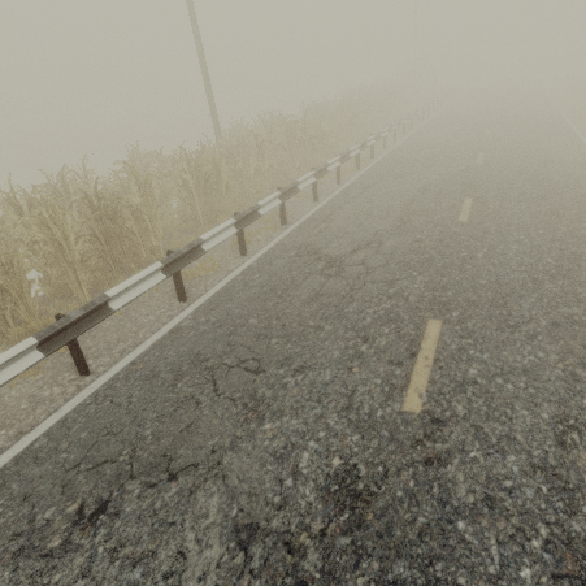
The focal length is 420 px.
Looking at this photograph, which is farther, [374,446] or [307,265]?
[307,265]

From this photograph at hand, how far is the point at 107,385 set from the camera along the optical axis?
5.05 metres

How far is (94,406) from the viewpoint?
4728 mm

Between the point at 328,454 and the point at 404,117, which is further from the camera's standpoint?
the point at 404,117

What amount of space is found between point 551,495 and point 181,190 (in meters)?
9.44

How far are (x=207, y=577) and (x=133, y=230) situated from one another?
268 inches

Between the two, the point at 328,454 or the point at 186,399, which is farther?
the point at 186,399

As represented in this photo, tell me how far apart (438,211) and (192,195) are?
232 inches

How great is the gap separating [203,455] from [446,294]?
13.2 ft

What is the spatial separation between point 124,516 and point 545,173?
1303cm

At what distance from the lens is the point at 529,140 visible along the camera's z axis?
52.9 ft

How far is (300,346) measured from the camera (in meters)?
5.21

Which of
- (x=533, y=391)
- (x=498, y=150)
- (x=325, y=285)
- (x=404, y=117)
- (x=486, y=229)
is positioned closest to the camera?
(x=533, y=391)

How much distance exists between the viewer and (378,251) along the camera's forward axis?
7.63 meters

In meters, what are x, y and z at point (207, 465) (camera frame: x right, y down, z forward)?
(-0.76, 1.55, 3.72)

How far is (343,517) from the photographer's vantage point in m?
3.12

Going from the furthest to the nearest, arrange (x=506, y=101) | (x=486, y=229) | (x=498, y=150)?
(x=506, y=101) → (x=498, y=150) → (x=486, y=229)

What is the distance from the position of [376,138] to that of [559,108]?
17.5 metres

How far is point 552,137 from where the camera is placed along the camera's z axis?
54.8 feet

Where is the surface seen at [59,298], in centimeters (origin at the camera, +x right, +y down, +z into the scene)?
(-420, 10, 773)
